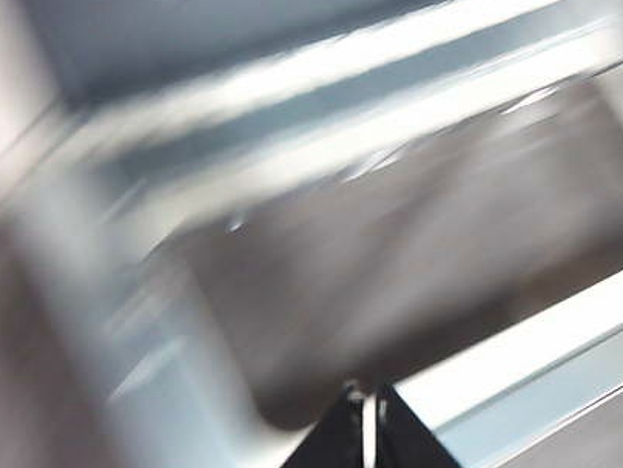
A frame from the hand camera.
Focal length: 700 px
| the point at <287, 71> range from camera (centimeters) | 31.8 |
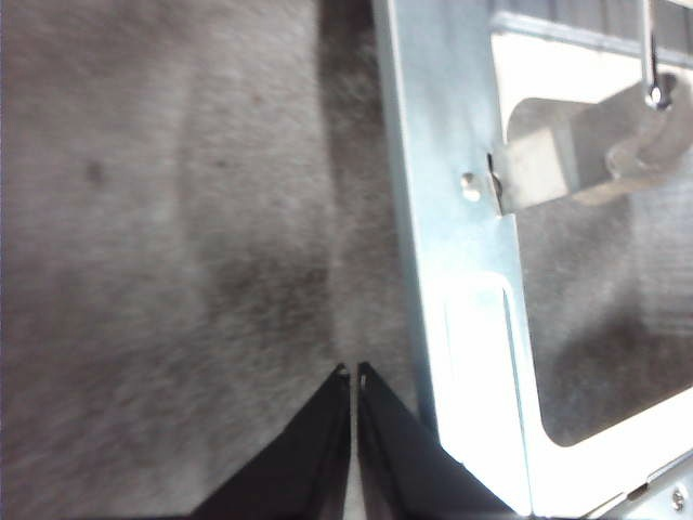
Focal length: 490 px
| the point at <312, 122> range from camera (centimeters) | 13.6 |
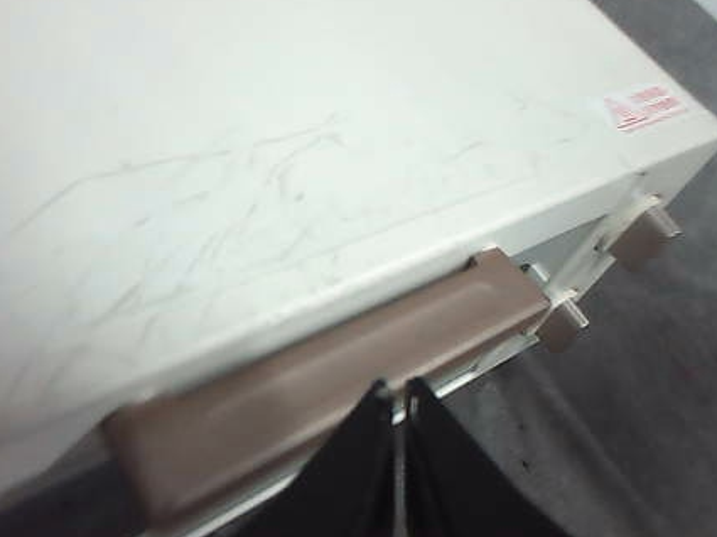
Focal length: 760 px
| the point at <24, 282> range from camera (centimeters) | 17.9 |
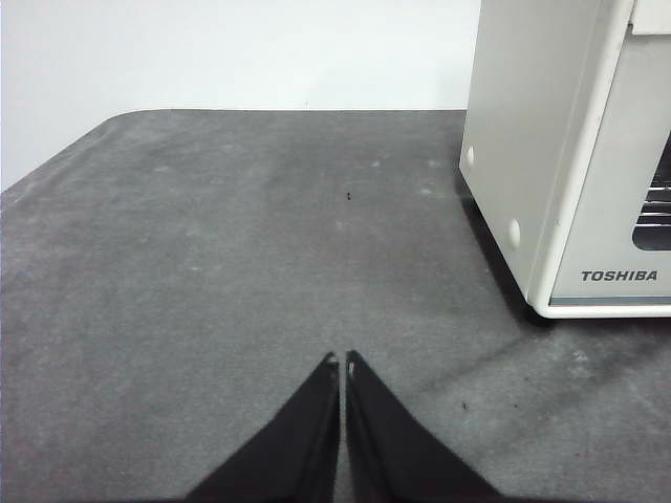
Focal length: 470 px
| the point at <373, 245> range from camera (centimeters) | 38.8 |
